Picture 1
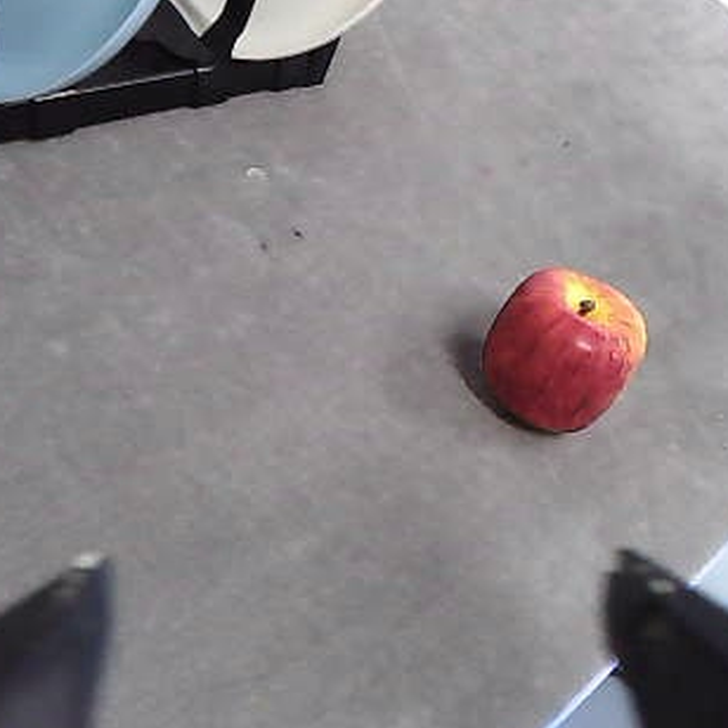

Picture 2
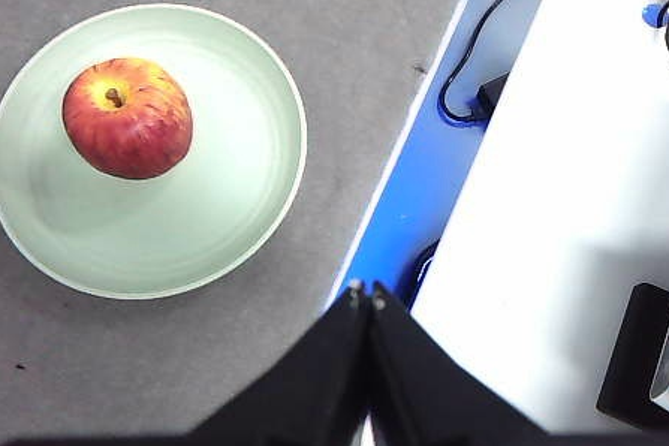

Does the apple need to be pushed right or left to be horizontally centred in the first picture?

Left

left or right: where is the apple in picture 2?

Left

